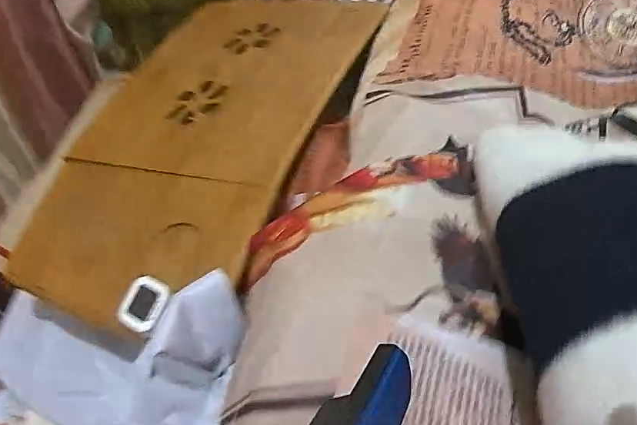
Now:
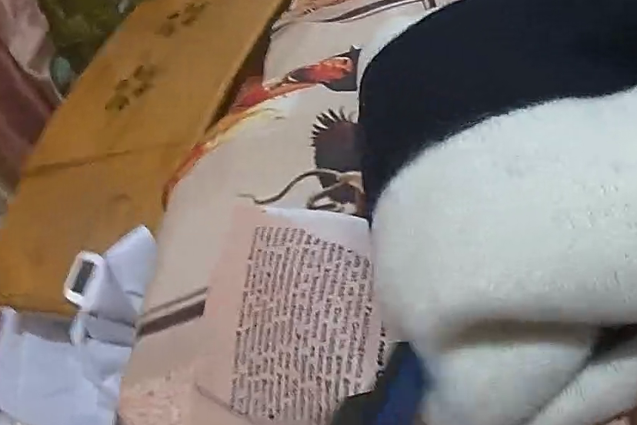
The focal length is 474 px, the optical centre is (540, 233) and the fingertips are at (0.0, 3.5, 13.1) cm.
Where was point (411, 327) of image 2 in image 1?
out of view
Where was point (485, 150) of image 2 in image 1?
out of view
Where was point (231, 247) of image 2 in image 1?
[361, 348]
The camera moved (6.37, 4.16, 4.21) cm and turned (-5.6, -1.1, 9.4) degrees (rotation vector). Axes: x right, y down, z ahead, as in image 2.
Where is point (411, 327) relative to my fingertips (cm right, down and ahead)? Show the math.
Same point in image 1: out of view, so can't triangulate
Estimated depth ≈ 11.8 cm
Right of the camera = (x - centre x) · depth / focal length = (411 - 540) · 11.8 / 474 = -3.2 cm
Down from the camera = (y - centre y) · depth / focal length = (327 - 233) · 11.8 / 474 = 2.3 cm
From the fingertips = (right, down, depth) - fingertips = (-3.2, 2.3, 11.8) - (0.0, 3.5, 13.1) = (-3.2, -1.2, -1.3) cm
Between the fingers? maybe
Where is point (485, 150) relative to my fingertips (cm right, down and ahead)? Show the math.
Same point in image 1: out of view, so can't triangulate
Estimated depth ≈ 12.9 cm
Right of the camera = (x - centre x) · depth / focal length = (485 - 540) · 12.9 / 474 = -1.5 cm
Down from the camera = (y - centre y) · depth / focal length = (150 - 233) · 12.9 / 474 = -2.3 cm
From the fingertips = (right, down, depth) - fingertips = (-1.5, -2.3, 12.9) - (0.0, 3.5, 13.1) = (-1.5, -5.8, -0.2) cm
Between the fingers? no
